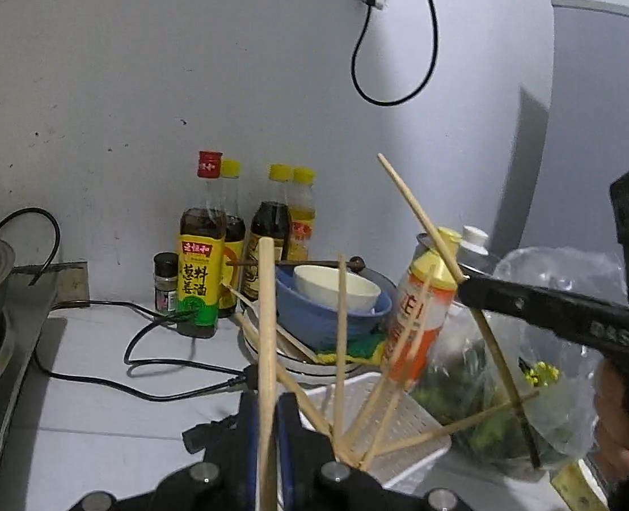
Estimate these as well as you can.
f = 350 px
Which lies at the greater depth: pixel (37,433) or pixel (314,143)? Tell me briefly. Pixel (314,143).
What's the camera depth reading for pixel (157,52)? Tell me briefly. Estimated at 416 millimeters.
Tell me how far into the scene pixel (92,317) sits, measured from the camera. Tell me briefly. Around 457 millimeters.
